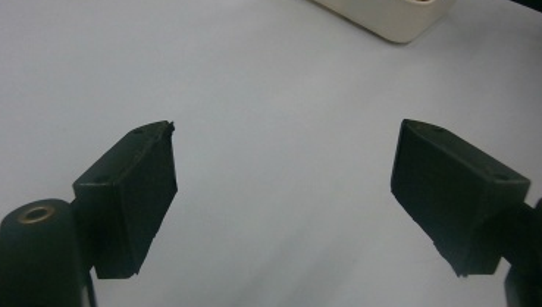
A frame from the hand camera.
Could you estimate how far the spot at (x=150, y=94) is from the camera? A rough figure will do. Use a full sentence.
Answer:
In camera coordinates, the spot at (x=150, y=94) has a depth of 25 centimetres.
Could you estimate how far the spot at (x=438, y=71) is from the camera? A rough figure will do. Use a full sentence.
Answer:
In camera coordinates, the spot at (x=438, y=71) has a depth of 32 centimetres.
Could you estimate how far the spot at (x=62, y=115) is from the camera? A rough figure will do. Use a full sentence.
Answer:
In camera coordinates, the spot at (x=62, y=115) has a depth of 23 centimetres.
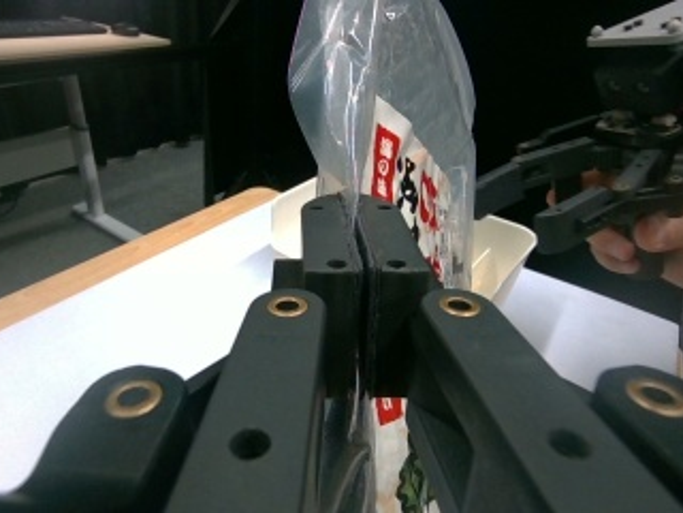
Could you estimate how far the spot at (x=585, y=452) is from the camera? A rough figure will do. Use a full sentence.
Answer:
In camera coordinates, the spot at (x=585, y=452) has a depth of 5 centimetres.
Could you estimate how far the spot at (x=173, y=191) is from the camera? A rough figure will do. Use a full sentence.
Answer:
In camera coordinates, the spot at (x=173, y=191) has a depth of 219 centimetres.
Could you estimate how far the spot at (x=366, y=437) is from the camera? A rough figure will do. Use a full sentence.
Answer:
In camera coordinates, the spot at (x=366, y=437) has a depth of 9 centimetres.
